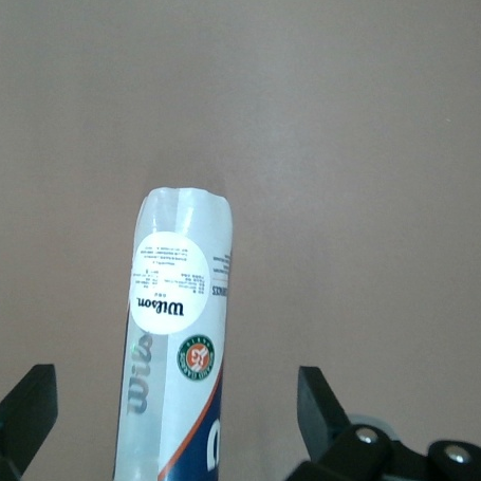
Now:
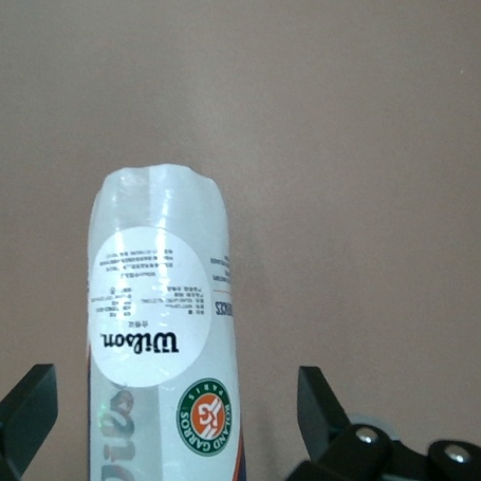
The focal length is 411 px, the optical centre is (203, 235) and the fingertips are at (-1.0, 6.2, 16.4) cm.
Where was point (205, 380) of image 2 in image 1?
[198, 335]
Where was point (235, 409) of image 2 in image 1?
[218, 356]
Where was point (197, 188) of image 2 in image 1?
[210, 207]
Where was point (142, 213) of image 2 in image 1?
[171, 222]
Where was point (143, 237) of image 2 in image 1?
[169, 239]
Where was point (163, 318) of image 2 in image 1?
[176, 293]
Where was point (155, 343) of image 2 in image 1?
[170, 308]
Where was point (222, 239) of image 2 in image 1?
[224, 243]
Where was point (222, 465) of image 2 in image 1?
[203, 389]
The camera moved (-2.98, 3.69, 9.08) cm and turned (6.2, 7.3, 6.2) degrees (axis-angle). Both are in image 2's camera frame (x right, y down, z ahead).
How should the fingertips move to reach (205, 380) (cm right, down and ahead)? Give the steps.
In image 1: (198, 335)
Lens distortion: small
With the camera's turn undone = (198, 335) rotated by (-6.2, -7.3, -6.2) degrees = (158, 387)
Disparity in x = 158 − 205 = -47 px
Pixels from centre = 158 − 203 = -45 px
Depth = (focal length × move right − pixels from centre × move ahead) / disparity = (411 × (-2.98) − (-45) × 9.08) / (-47) = (-1224.78 − (-408.6)) / (-47) = -816.18 / (-47) = 17.4 cm
Right of the camera = (x − centre x) × depth / focal length = (205 − 203) × 17.4 / 411 = 0.1 cm
Down from the camera = (y − centre y) × depth / focal length = (380 − 235) × 17.4 / 411 = 6.1 cm
From the fingertips = (right, down, depth) − fingertips = (0.1, 6.1, 17.4) − (-1.0, 6.2, 16.4) = (1.1, -0.1, 1.0) cm
Between the fingers? maybe
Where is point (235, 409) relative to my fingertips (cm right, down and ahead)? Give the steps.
In image 1: (218, 356)
Lens distortion: small
With the camera's turn undone = (218, 356) rotated by (-6.2, -7.3, -6.2) degrees = (181, 407)
Disparity in x = 181 − 235 = -54 px
Pixels from centre = 181 − 203 = -22 px
Depth = (focal length × move right − pixels from centre × move ahead) / disparity = (411 × (-2.98) − (-22) × 9.08) / (-54) = (-1224.78 − (-199.76)) / (-54) = -1025.02 / (-54) = 19.0 cm
Right of the camera = (x − centre x) × depth / focal length = (235 − 203) × 19.0 / 411 = 1.5 cm
Down from the camera = (y − centre y) × depth / focal length = (409 − 235) × 19.0 / 411 = 8.0 cm
From the fingertips = (right, down, depth) − fingertips = (1.5, 8.0, 19.0) − (-1.0, 6.2, 16.4) = (2.5, 1.8, 2.6) cm
Between the fingers? no
